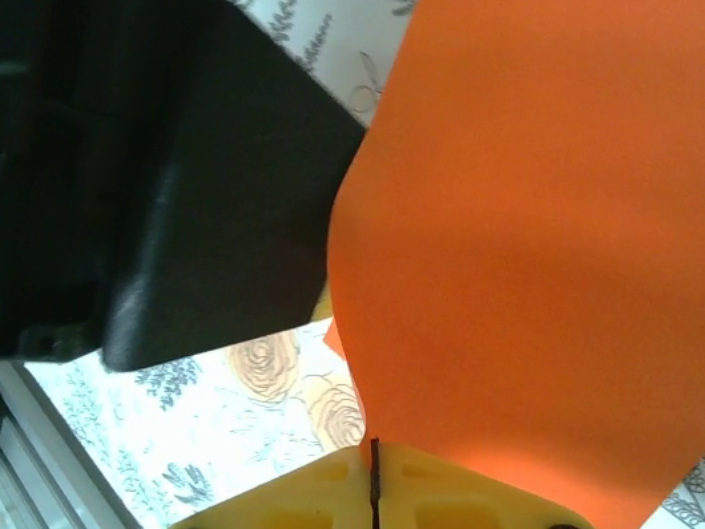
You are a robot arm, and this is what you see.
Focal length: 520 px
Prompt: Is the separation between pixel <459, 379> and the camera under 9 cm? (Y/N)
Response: N

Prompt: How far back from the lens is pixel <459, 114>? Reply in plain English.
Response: From where the picture was taken, pixel <459, 114> is about 13.2 cm away.

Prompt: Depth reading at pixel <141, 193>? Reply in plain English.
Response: The distance between the camera and pixel <141, 193> comes out to 7.7 cm.

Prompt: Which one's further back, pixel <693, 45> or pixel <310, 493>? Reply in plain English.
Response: When pixel <693, 45> and pixel <310, 493> are compared by camera distance, the farther is pixel <693, 45>.

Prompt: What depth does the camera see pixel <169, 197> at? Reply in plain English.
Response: The photo places pixel <169, 197> at a depth of 7.5 cm.

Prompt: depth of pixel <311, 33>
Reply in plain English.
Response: Relative to the camera, pixel <311, 33> sits at a depth of 16.6 cm.

